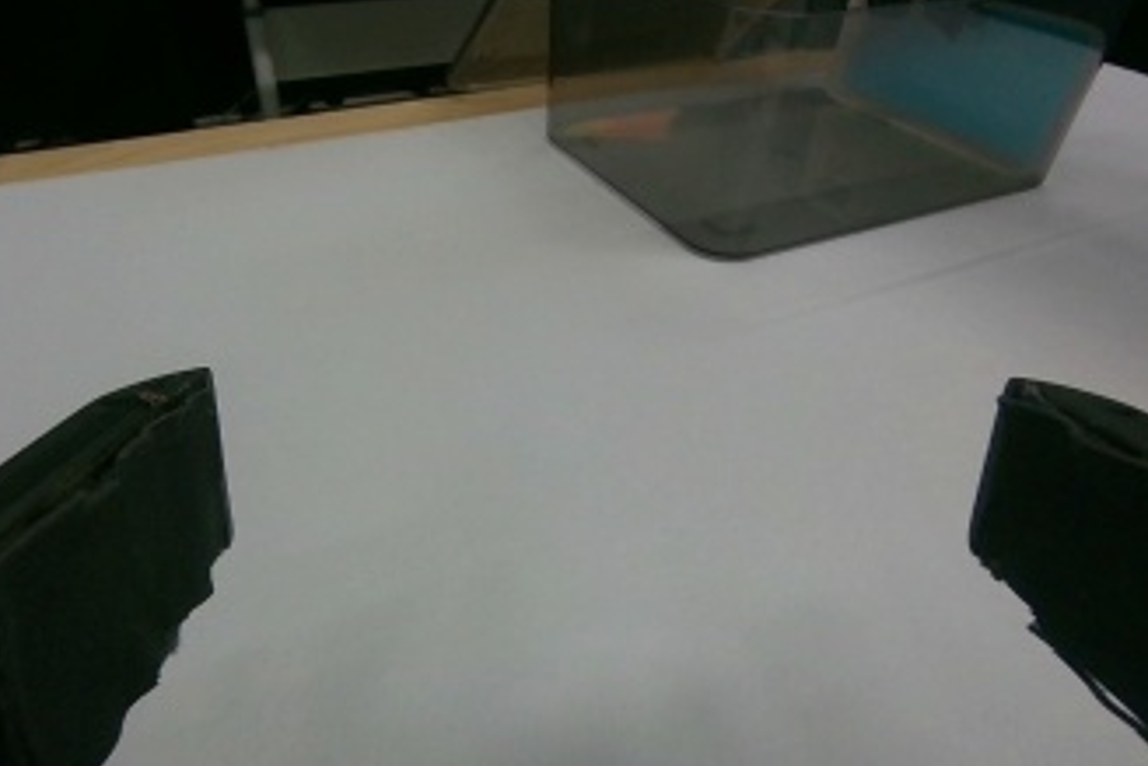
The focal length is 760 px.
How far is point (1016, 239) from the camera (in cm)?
34.5
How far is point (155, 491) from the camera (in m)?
0.07
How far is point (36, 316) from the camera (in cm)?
28.3
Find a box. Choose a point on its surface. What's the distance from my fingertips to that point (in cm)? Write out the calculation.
Where the fingertips would meet: at (593, 425), depth: about 11.4 cm
Box: at (768, 131), depth: about 28.8 cm
Ahead = object depth - fingertip depth = 28.8 - 11.4 = 17.4 cm
Right of the fingertips: about 8.1 cm
Down from the fingertips: about -10.0 cm
Total distance = sqrt(ahead^2 + right^2 + down^2) = sqrt(17.4^2 + 8.1^2 + (-10.0)^2) = 21.6 cm
